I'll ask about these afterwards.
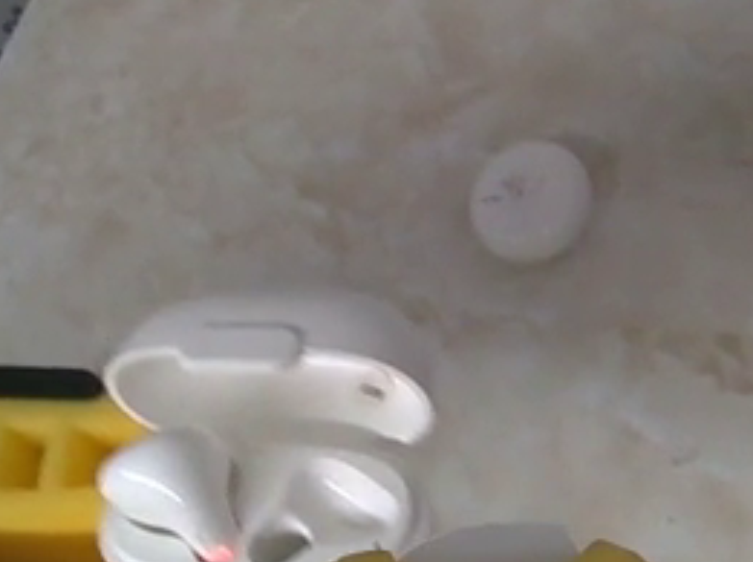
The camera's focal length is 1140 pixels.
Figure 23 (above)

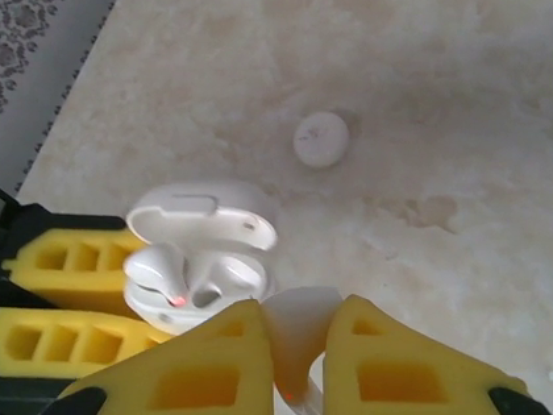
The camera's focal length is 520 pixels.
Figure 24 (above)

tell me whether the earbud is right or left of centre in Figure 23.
Left
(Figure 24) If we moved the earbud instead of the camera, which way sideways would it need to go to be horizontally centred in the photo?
Right
